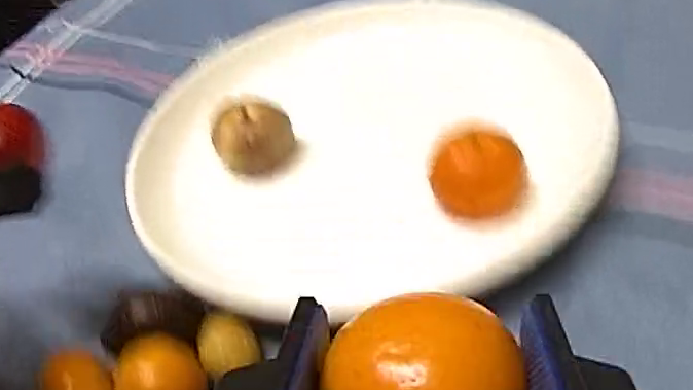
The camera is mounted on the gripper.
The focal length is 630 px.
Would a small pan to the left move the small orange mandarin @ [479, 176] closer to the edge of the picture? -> yes
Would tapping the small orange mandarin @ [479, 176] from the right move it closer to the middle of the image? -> yes
